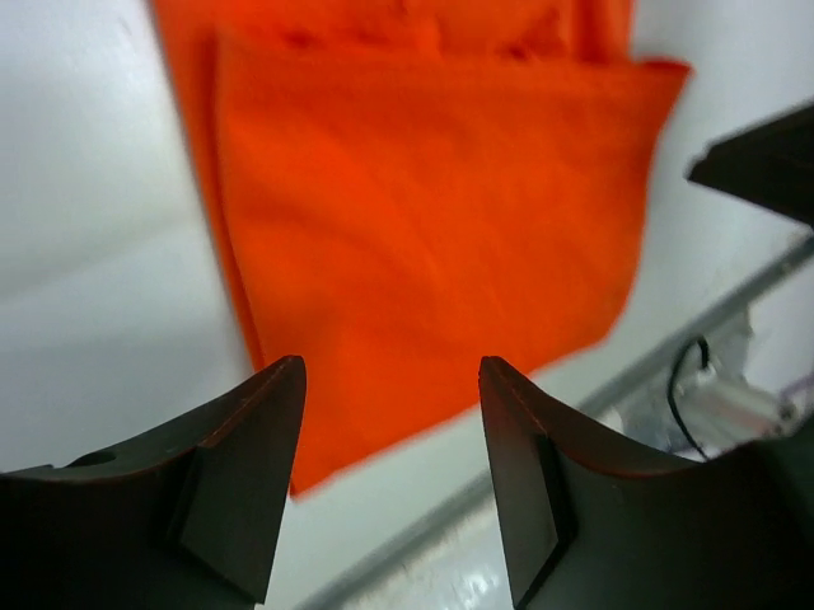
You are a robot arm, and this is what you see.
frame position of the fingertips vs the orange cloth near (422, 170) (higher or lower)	lower
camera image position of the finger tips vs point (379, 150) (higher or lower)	lower
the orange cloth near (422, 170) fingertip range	10.7 centimeters
